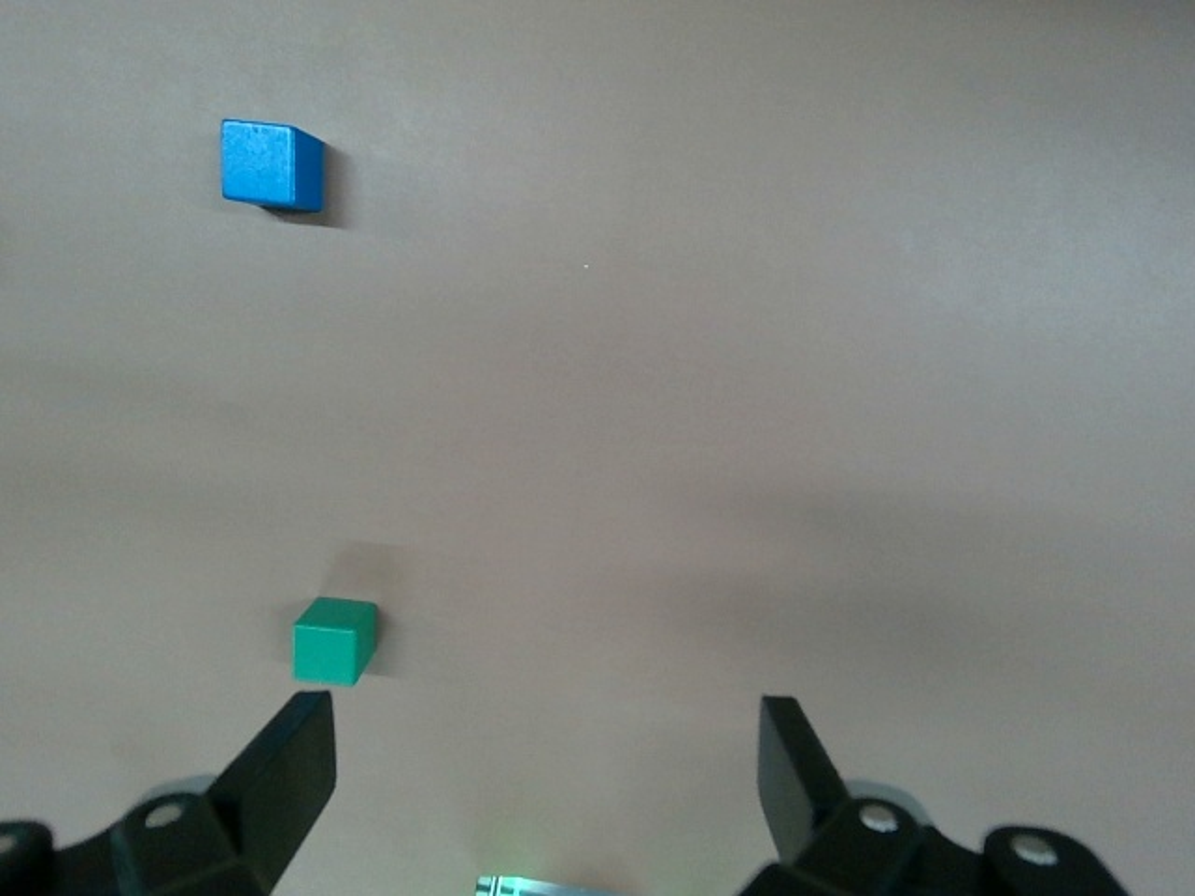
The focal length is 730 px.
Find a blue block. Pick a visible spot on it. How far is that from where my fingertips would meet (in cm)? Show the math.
Where the fingertips would meet: pixel (554, 713), depth ≈ 16.4 cm
Blue block: pixel (271, 163), depth ≈ 46.4 cm
Ahead = object depth - fingertip depth = 46.4 - 16.4 = 30.0 cm
Right of the fingertips ≈ -20.3 cm
Down from the fingertips ≈ -24.6 cm
Total distance = √(ahead² + right² + down²) = √(30.0² + (-20.3)² + (-24.6)²) = 43.8 cm
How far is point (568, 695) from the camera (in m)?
0.620
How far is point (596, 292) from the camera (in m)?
0.539
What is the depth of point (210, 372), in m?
0.552
